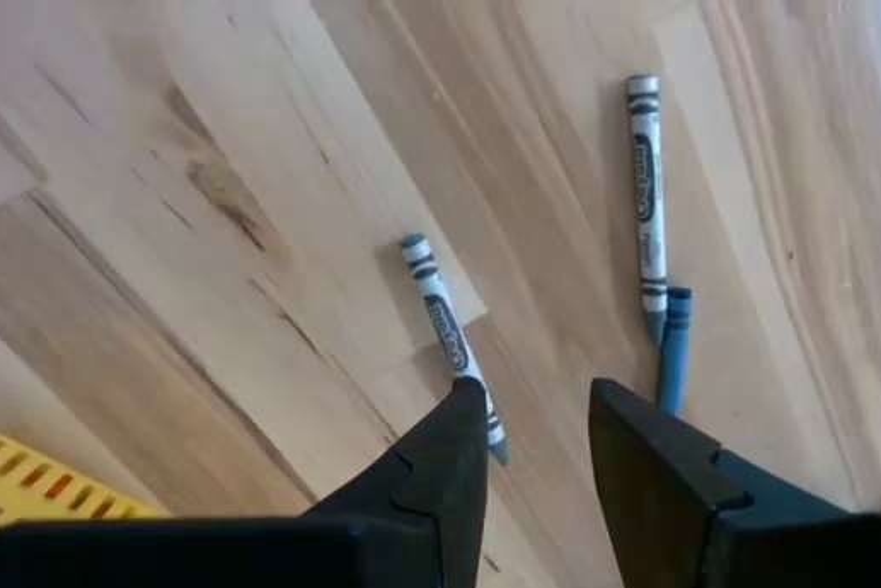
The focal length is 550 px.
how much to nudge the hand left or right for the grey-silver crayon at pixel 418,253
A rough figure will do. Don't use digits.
three centimetres to the left
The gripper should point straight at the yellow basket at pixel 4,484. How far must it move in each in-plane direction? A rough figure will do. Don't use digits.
fifteen centimetres to the left, five centimetres down
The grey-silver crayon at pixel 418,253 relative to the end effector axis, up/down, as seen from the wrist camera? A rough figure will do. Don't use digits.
one centimetre up
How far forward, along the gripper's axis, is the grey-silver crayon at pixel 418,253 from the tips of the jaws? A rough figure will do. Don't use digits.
seven centimetres
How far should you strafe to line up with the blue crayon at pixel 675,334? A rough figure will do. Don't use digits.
five centimetres to the right
